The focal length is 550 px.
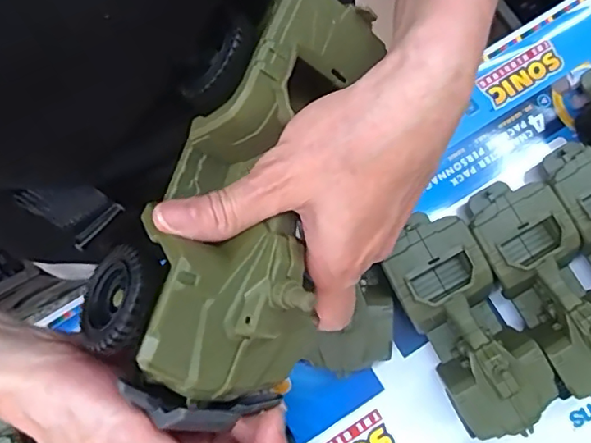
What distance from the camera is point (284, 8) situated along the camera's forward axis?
223mm

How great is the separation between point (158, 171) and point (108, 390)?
115mm

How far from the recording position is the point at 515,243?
45.8cm

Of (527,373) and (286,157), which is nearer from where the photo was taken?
(286,157)

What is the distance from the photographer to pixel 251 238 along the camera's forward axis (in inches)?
9.19

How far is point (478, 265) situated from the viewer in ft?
1.44

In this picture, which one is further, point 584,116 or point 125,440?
point 584,116

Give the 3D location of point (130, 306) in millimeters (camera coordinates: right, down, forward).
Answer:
(-63, 33, 228)

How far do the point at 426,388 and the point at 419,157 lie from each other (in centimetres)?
33.8

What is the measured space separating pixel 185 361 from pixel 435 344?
0.31 m

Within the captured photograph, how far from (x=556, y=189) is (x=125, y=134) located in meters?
0.34

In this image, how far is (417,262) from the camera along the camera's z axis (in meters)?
0.44

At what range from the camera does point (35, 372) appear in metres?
0.25

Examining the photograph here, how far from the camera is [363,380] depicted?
49.7 centimetres

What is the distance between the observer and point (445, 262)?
461 millimetres

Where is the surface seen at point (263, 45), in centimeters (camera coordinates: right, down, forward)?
(-1.2, -7.1, 22.1)

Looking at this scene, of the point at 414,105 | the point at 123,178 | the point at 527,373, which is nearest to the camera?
the point at 414,105

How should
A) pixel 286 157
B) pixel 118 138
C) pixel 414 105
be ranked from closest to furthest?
pixel 414 105
pixel 286 157
pixel 118 138

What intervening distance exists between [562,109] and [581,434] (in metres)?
0.30

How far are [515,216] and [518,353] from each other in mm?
109

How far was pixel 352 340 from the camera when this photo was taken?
43.6 cm

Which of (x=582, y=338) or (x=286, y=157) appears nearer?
(x=286, y=157)

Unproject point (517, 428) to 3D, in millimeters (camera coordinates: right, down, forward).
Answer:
(173, 161, 419)
